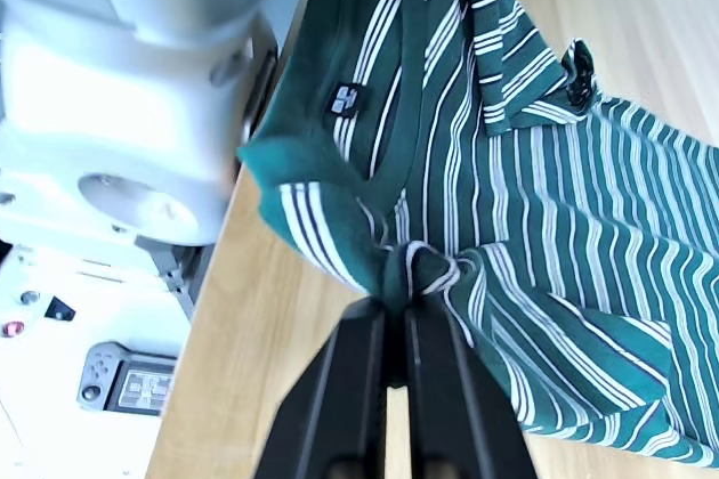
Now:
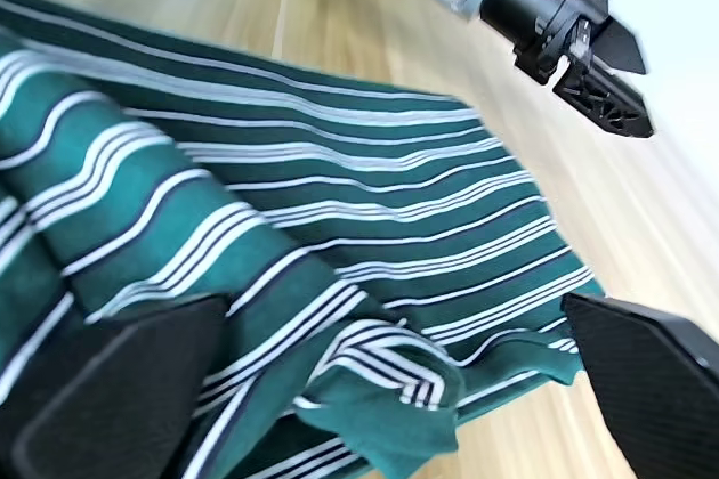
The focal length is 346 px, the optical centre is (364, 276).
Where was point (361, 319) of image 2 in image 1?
moved
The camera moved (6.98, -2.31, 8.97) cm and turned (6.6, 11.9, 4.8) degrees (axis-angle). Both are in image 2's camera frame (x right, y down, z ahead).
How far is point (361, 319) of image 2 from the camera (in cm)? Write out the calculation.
In image 1: it moved, so can't triangulate
Depth ≈ 11.5 cm
